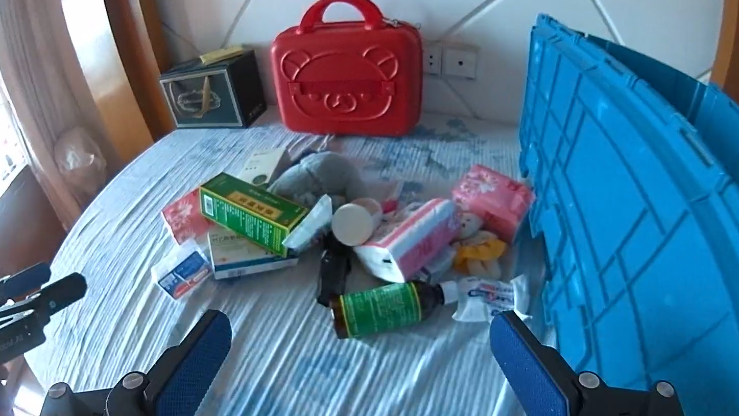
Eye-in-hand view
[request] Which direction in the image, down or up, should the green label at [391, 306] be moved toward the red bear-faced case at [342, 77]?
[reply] Up.
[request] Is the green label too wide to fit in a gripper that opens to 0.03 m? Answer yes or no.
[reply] Yes.
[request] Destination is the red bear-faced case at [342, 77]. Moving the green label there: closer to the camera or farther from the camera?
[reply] Farther.
